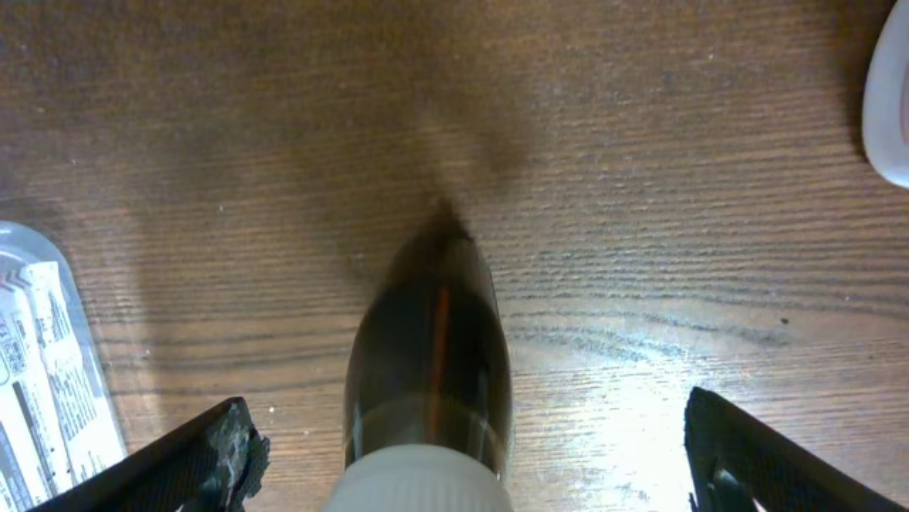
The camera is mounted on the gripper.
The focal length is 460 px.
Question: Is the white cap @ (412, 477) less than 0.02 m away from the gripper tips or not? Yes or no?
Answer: No.

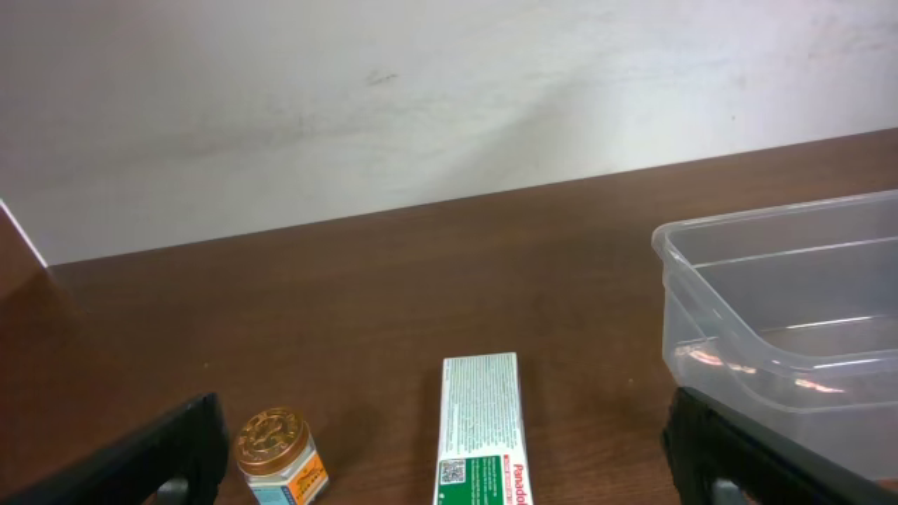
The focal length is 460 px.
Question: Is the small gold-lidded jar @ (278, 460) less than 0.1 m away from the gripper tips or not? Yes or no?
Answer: No.

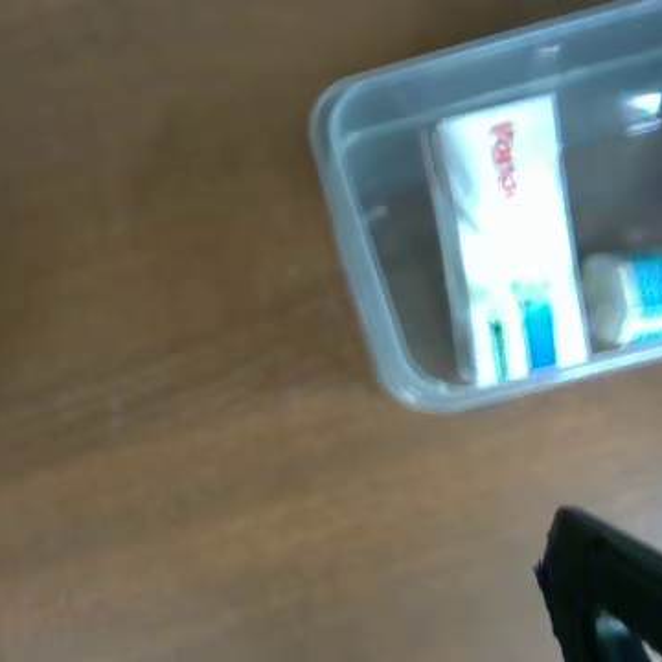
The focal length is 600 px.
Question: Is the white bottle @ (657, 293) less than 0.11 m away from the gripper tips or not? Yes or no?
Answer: No.

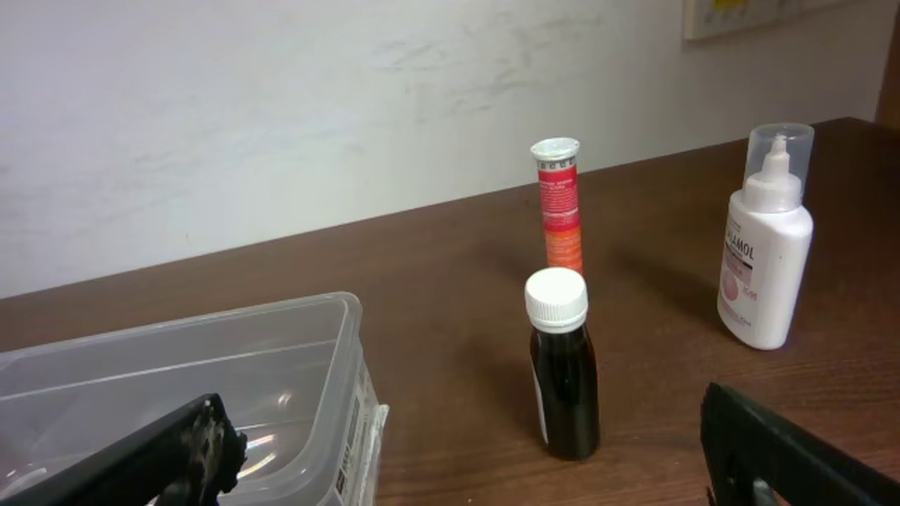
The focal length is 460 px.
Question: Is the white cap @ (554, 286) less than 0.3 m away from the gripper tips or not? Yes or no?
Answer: Yes.

